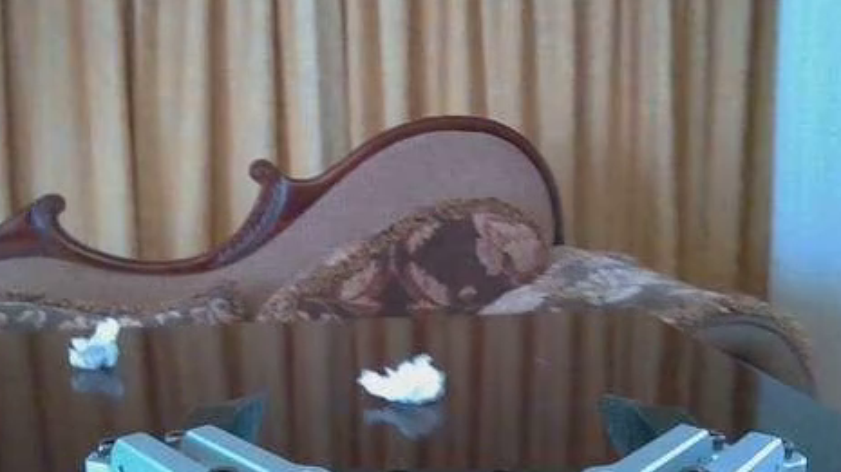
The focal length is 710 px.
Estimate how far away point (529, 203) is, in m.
1.897
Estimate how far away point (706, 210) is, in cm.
260.7
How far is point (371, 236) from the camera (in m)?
1.699
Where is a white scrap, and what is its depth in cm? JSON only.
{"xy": [416, 380], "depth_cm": 50.3}
